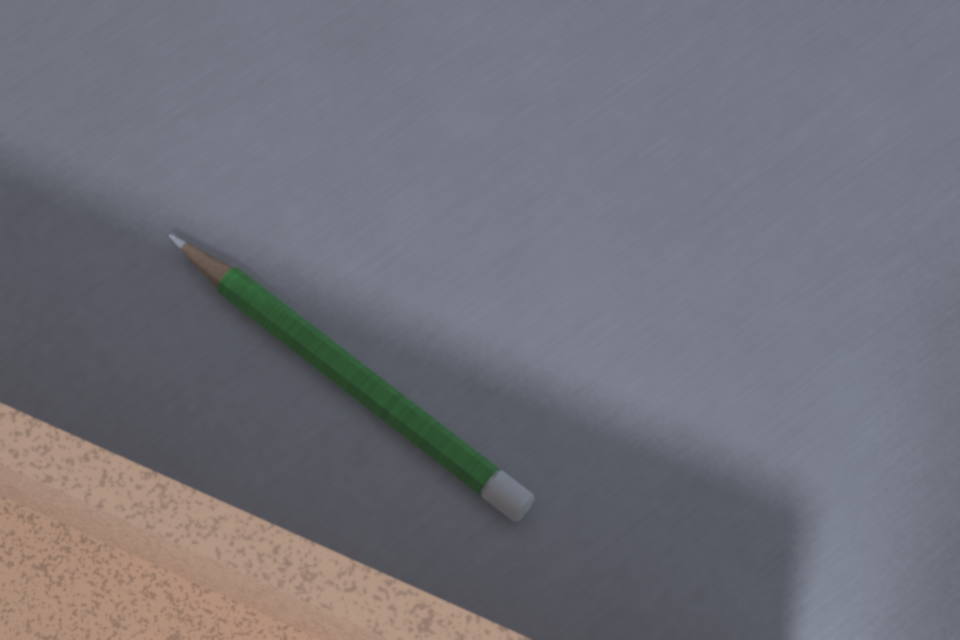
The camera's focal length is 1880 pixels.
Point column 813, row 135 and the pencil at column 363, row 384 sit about 0.163 m from each other.
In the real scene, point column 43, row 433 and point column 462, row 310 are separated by 0.167 m, point to point.
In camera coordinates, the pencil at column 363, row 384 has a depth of 0.562 m.
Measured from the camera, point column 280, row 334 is 0.568 m away.
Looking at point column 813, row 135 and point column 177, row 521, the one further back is point column 813, row 135.
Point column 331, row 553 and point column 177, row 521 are 0.037 m apart.
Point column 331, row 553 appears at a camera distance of 0.437 m.
